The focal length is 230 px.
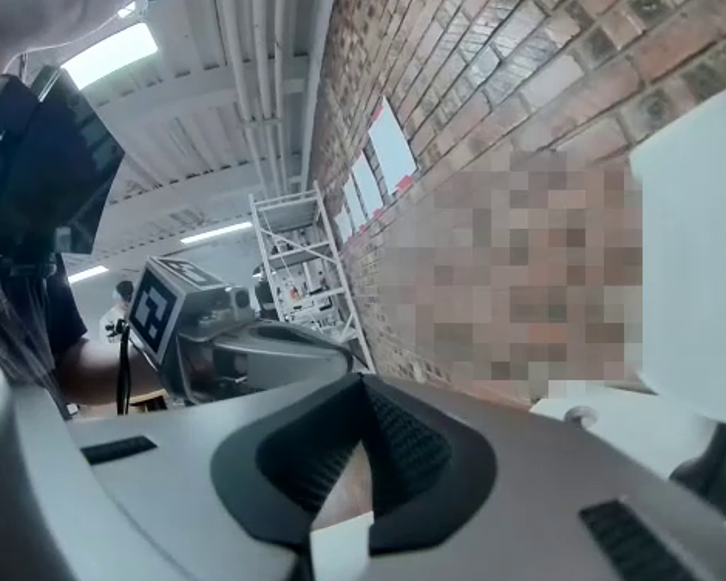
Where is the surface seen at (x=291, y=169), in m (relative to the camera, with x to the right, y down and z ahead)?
(-0.921, -1.512, 2.635)

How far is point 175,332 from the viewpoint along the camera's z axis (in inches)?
5.74

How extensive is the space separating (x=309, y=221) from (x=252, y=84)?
1521mm

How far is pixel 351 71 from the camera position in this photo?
0.734 meters

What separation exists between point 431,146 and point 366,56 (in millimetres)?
497

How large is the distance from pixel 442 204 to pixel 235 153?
2.790 m

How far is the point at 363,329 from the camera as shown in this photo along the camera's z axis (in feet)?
6.230

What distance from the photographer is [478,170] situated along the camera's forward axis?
1.429 ft

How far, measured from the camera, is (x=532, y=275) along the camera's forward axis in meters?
0.408

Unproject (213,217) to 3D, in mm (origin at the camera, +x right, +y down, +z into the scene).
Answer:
(-2317, -1069, 3144)

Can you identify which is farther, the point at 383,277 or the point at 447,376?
the point at 383,277

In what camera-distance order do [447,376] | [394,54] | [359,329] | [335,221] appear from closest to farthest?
[394,54] → [447,376] → [335,221] → [359,329]

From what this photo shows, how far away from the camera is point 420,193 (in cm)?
65.8

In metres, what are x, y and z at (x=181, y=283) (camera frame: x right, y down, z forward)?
(-0.138, -0.001, 0.153)

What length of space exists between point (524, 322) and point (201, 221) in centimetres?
404.4

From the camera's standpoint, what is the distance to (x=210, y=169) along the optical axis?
93.62 inches

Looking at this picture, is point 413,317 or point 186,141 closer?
point 413,317

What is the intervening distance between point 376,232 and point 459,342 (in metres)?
0.619

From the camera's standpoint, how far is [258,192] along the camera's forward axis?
9.297 ft

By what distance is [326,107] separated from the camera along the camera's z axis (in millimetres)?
1139

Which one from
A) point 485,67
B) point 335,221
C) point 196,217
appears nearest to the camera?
point 485,67

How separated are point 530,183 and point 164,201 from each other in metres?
3.573

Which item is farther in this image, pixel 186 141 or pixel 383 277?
pixel 186 141
